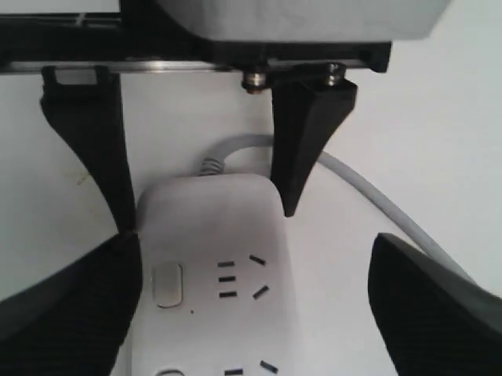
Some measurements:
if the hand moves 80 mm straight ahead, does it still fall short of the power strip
No

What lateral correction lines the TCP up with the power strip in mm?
15 to the left

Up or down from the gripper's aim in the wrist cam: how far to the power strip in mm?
39 down

